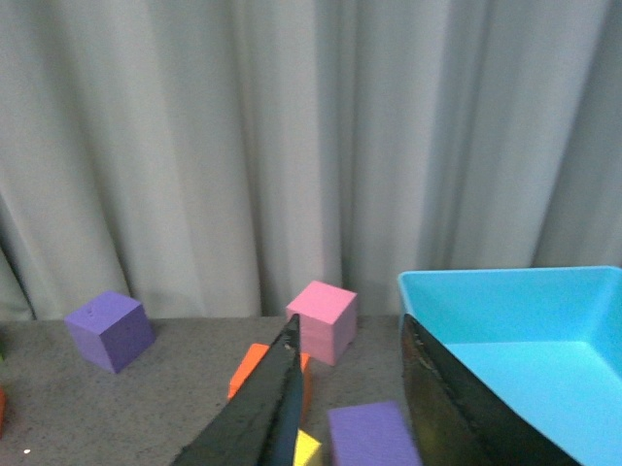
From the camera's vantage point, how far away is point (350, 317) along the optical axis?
0.45 meters

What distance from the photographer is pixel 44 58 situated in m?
0.36

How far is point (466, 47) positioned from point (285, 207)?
10.40 inches

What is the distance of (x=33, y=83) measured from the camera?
1.198ft

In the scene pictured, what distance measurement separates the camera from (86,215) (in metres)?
0.43

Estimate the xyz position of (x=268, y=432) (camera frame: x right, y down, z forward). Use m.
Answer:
(-0.007, 0.032, 0.063)

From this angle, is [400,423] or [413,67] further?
[413,67]

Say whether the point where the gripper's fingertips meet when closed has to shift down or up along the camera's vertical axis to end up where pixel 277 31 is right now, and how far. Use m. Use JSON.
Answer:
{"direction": "up", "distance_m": 0.226}

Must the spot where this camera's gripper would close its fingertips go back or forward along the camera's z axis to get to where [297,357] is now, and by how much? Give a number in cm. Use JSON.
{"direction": "back", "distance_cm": 1.8}

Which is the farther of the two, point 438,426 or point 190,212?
point 190,212

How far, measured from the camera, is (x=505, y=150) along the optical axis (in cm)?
45.0

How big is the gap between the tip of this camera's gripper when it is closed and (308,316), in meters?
0.33

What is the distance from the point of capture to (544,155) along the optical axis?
41.9cm

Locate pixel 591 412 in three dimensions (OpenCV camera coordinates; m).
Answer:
(0.272, 0.170, 0.373)

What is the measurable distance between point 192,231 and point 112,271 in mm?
119

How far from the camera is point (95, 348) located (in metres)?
0.42

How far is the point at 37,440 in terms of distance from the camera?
36.5 centimetres

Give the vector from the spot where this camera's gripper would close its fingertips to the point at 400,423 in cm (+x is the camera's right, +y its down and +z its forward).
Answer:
(6.0, 11.9, 19.3)

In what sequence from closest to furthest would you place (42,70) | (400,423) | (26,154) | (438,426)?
(438,426)
(400,423)
(42,70)
(26,154)

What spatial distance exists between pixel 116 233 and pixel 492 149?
0.47 metres

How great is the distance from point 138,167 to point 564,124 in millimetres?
459

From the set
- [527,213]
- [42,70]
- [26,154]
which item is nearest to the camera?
[42,70]

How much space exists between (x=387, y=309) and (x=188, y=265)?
0.907 ft

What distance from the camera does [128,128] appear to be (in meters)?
0.41

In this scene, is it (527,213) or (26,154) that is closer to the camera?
(26,154)

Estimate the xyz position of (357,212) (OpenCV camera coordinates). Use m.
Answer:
(0.059, -0.033, 0.501)

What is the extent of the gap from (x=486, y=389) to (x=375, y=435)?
0.801ft
